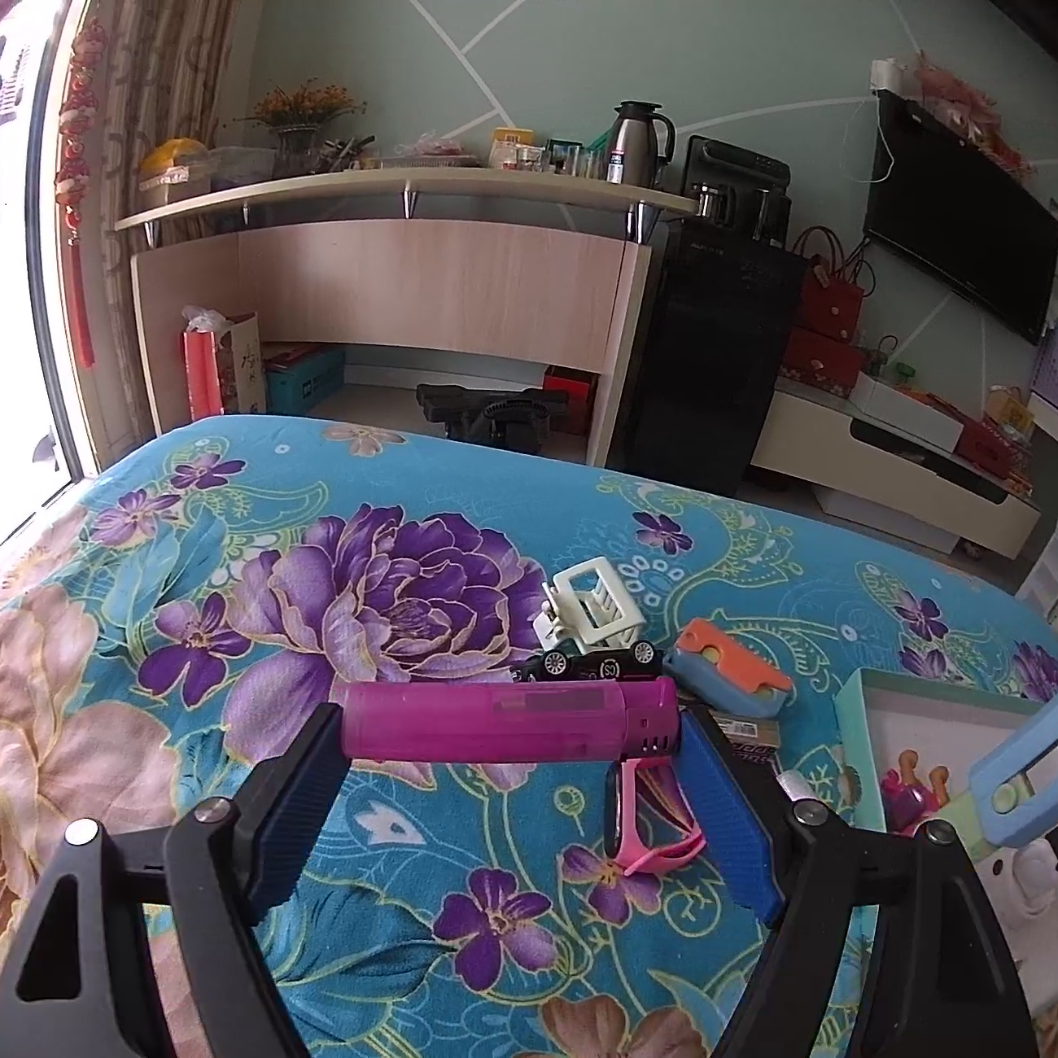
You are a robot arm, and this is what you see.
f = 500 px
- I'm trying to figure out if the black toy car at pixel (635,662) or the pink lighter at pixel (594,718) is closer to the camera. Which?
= pink lighter
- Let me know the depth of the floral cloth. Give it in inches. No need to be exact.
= 11
